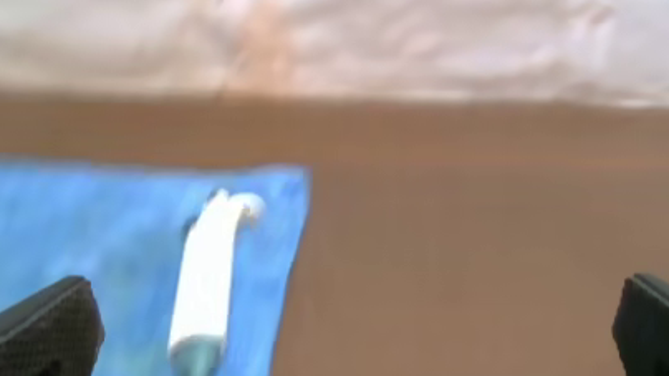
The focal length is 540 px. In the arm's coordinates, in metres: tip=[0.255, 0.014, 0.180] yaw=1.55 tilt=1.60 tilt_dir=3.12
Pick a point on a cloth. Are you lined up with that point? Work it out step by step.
Cloth: at (42, 222)
Going straight down, the gripper lands: below the image
Offset right in the image ≈ -0.242 m
Offset up in the image ≈ 0.249 m
Image right, in the arm's axes = (cos(yaw), sin(yaw)) = (cos(1.55), sin(1.55)) = (0.021, 1.000)
Image up, in the arm's axes = (-sin(yaw), cos(yaw)) = (-1.000, 0.021)
Move = offset right × image right + offset up × image up = -0.242 × (0.021, 1.000) + 0.249 × (-1.000, 0.021) = (-0.254, -0.237) m
Goal = tip + move = (0.255, 0.014) + (-0.254, -0.237) = (0.001, -0.223) m
Length of the move = √((-0.254)² + (-0.237)²) = 0.347 m
Lined up (within 0.02 m)? 0.347 ≥ 0.02, so no
